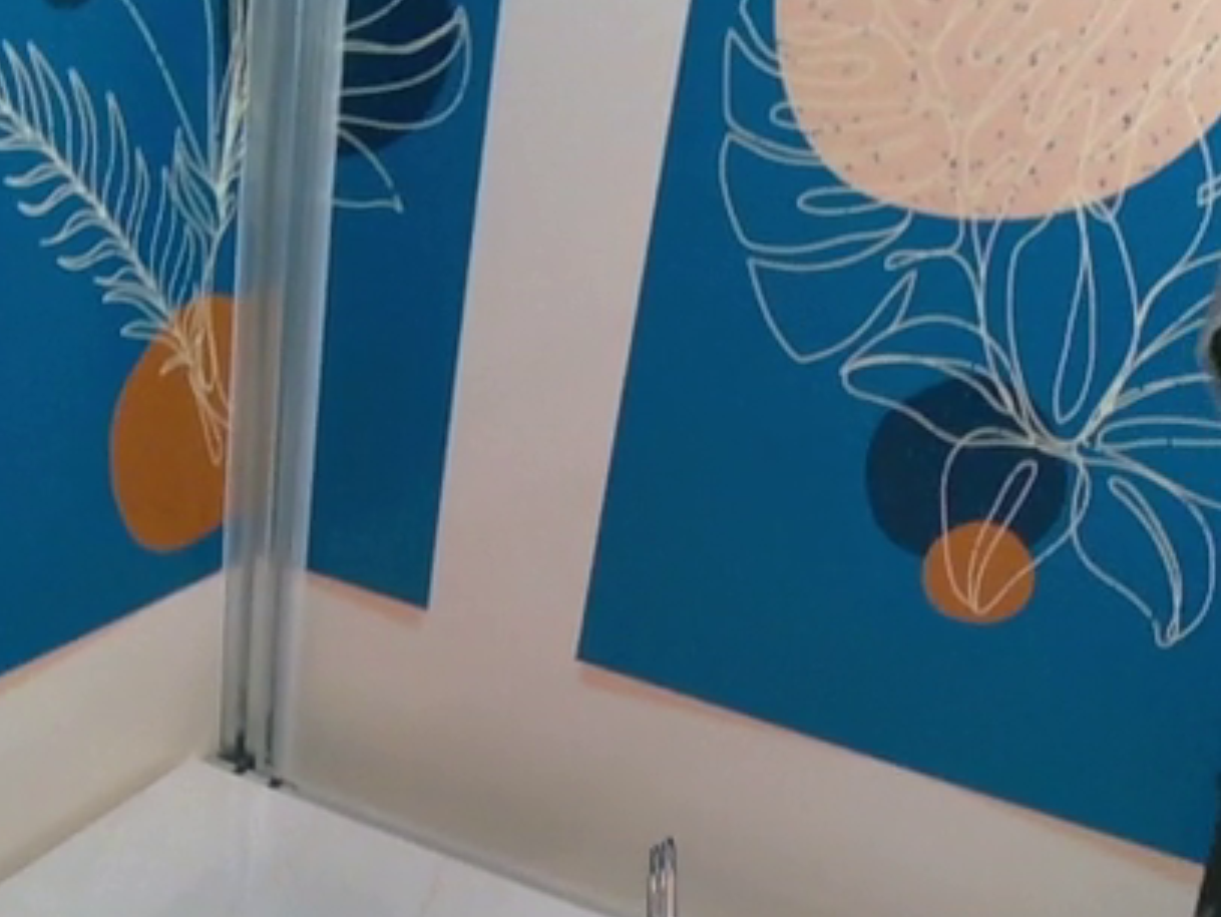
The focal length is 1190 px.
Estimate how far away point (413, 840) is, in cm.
83.5
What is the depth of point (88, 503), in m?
0.666
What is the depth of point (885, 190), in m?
0.627
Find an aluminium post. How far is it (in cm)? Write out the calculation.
Location: (266, 302)
Opposite edges: (236, 308), (323, 314)
Span in the image = sqrt((323 - 236)**2 + (314 - 308)**2) = 87 px
Actual span ~ 5.3 cm
Depth = focal length * actual span / span in the image = 1190 * 5.3 / 87 = 72.5 cm
